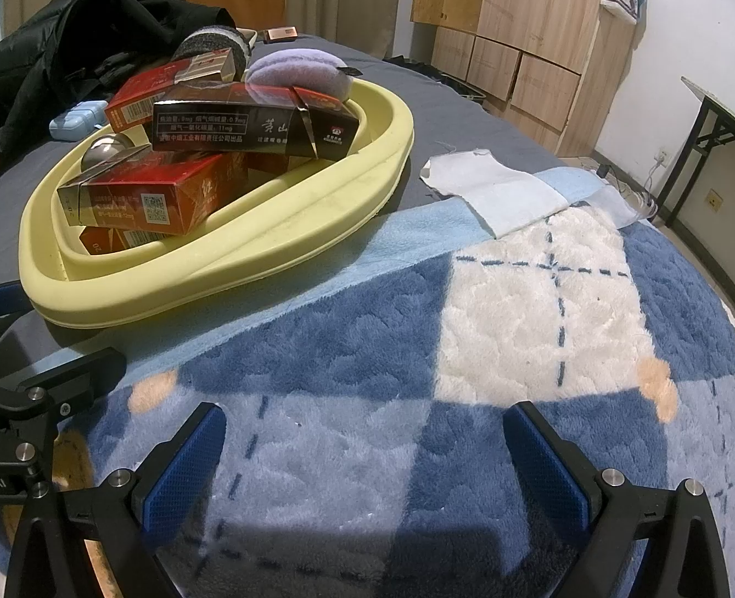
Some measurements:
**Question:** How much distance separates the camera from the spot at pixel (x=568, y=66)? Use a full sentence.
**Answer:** The spot at pixel (x=568, y=66) lies at roughly 42.3 in from the camera.

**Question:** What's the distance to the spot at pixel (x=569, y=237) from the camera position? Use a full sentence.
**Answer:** From the viewpoint of this photo, the spot at pixel (x=569, y=237) is 6.3 in away.

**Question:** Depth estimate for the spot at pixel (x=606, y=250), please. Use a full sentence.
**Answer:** The estimated depth of the spot at pixel (x=606, y=250) from the camera is 6.1 in.

